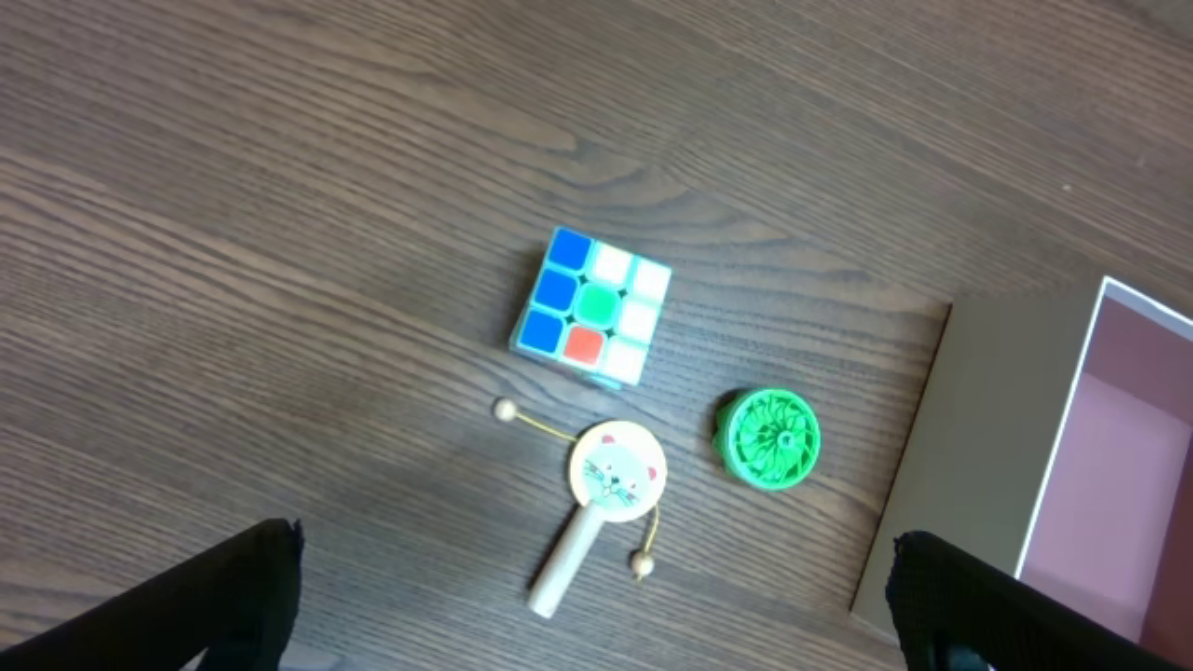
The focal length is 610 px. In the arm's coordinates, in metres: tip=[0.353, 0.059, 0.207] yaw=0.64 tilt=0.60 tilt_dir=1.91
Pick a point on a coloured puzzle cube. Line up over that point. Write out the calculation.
Coloured puzzle cube: pixel (593, 306)
Spot straight below the gripper: (512, 448)
Error right in the image ~ 0.030 m
Error up in the image ~ 0.065 m
Image right, in the arm's axes = (cos(yaw), sin(yaw)) = (cos(0.64), sin(0.64)) = (0.802, 0.597)
Image up, in the arm's axes = (-sin(yaw), cos(yaw)) = (-0.597, 0.802)
Move = error right * image right + error up * image up = 0.030 * (0.802, 0.597) + 0.065 * (-0.597, 0.802) = (-0.015, 0.070) m
New position = tip + move = (0.353, 0.059) + (-0.015, 0.070) = (0.338, 0.129) m
Length of the move = sqrt((-0.015)**2 + 0.070**2) = 0.072 m
Lined up to begin with (within 0.02 m)? 0.072 >= 0.02, so no
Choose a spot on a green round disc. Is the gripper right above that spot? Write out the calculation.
Green round disc: pixel (768, 429)
Spot straight below the gripper: (512, 448)
Error right in the image ~ 0.128 m
Error up in the image ~ 0.011 m
Image right, in the arm's axes = (cos(yaw), sin(yaw)) = (cos(0.64), sin(0.64)) = (0.802, 0.597)
Image up, in the arm's axes = (-sin(yaw), cos(yaw)) = (-0.597, 0.802)
Move = error right * image right + error up * image up = 0.128 * (0.802, 0.597) + 0.011 * (-0.597, 0.802) = (0.096, 0.085) m
New position = tip + move = (0.353, 0.059) + (0.096, 0.085) = (0.449, 0.144) m
Length of the move = sqrt(0.096**2 + 0.085**2) = 0.128 m
Lined up (within 0.02 m)? 0.128 >= 0.02, so no
